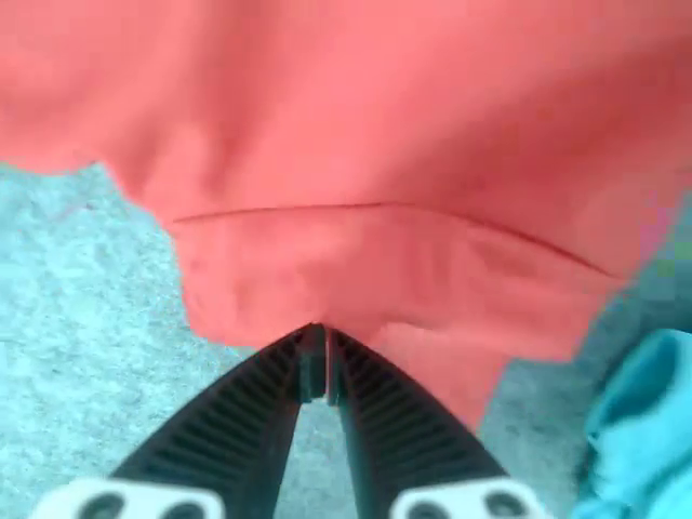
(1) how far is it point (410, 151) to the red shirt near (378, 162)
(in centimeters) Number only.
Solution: 0.9
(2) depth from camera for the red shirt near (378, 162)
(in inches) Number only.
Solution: 5.3
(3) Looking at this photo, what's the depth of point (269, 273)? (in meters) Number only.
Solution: 0.149
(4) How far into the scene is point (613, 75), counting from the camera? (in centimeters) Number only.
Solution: 13.0
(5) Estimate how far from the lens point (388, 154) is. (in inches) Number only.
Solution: 5.3
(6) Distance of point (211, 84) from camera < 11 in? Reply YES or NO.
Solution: YES
